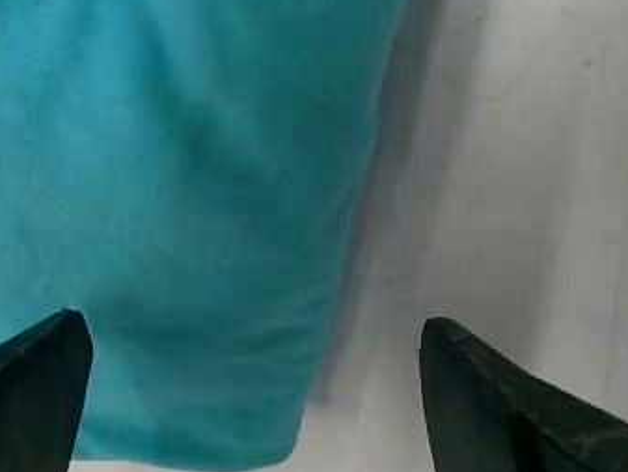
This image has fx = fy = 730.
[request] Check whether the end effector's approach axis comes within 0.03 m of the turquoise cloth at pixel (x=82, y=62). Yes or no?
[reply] no
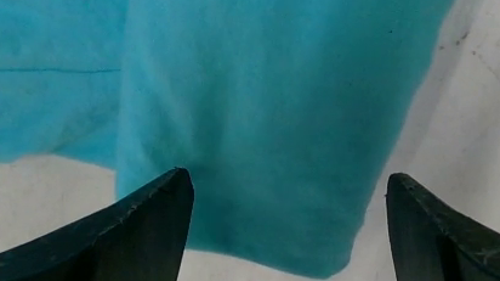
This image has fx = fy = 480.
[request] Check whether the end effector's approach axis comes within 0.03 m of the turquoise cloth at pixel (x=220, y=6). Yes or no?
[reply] no
